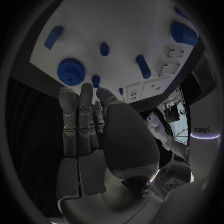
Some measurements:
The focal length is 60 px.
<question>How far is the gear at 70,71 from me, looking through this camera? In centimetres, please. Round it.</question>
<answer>Approximately 9 cm.</answer>
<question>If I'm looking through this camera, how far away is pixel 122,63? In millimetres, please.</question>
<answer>The camera is 110 mm from pixel 122,63.</answer>
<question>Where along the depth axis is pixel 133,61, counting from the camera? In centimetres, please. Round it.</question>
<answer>Roughly 11 cm from the viewpoint.</answer>
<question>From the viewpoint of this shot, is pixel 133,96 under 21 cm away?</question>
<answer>No.</answer>
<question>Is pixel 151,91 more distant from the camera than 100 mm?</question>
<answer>Yes.</answer>
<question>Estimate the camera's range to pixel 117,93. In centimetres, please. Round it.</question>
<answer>It's about 24 cm away.</answer>
